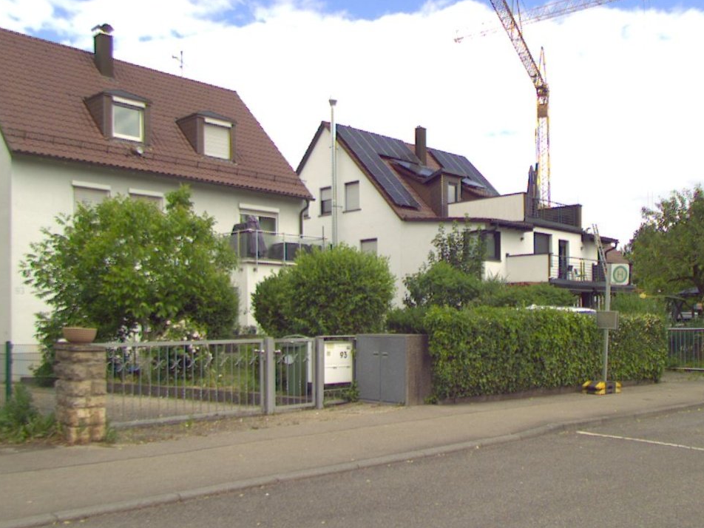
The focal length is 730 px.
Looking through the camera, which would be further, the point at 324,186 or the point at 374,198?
the point at 324,186

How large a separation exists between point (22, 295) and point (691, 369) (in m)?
18.8

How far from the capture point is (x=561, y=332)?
1350cm

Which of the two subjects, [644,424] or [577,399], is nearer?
[644,424]

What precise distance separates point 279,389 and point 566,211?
25314 millimetres

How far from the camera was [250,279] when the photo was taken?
2470cm

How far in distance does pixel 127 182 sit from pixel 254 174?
4.98 metres

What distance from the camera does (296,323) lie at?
13.3 meters

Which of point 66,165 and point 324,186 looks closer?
point 66,165

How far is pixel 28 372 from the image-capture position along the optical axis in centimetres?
1006

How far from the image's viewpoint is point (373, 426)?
951cm

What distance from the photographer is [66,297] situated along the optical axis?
18.9 meters

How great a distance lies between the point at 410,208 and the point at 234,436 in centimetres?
2531

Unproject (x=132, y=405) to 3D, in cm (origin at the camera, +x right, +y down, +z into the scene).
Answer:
(-383, 239, 1294)

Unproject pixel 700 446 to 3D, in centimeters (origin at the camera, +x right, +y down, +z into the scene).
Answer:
(425, 213, 861)

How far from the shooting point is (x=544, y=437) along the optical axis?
30.2 feet

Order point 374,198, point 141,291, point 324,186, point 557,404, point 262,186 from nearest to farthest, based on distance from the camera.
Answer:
point 557,404
point 141,291
point 262,186
point 374,198
point 324,186

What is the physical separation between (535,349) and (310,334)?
409 cm

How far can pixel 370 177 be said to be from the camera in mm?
34364

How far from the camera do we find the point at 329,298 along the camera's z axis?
13.2 metres

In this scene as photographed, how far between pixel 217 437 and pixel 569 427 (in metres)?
4.83

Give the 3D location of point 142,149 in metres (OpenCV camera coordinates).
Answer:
(-6.72, -3.51, 24.33)

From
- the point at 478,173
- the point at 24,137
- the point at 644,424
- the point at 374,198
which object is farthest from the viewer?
the point at 478,173
